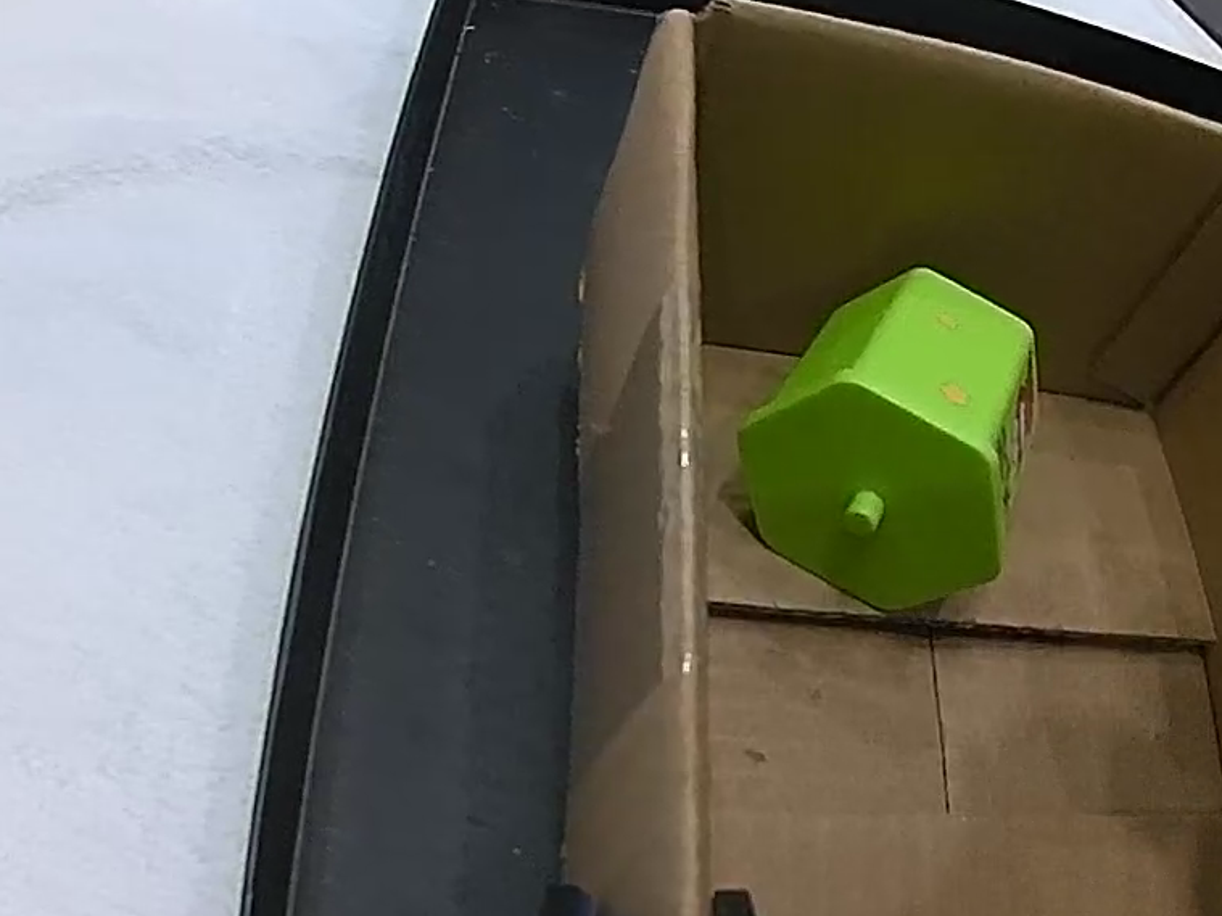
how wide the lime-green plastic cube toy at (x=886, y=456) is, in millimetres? Around 46 millimetres.
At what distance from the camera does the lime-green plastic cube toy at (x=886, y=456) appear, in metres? Around 0.21 metres.
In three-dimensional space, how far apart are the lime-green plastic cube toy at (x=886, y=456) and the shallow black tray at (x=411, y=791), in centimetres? Around 11 centimetres.
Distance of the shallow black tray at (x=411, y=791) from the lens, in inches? Around 9 inches.
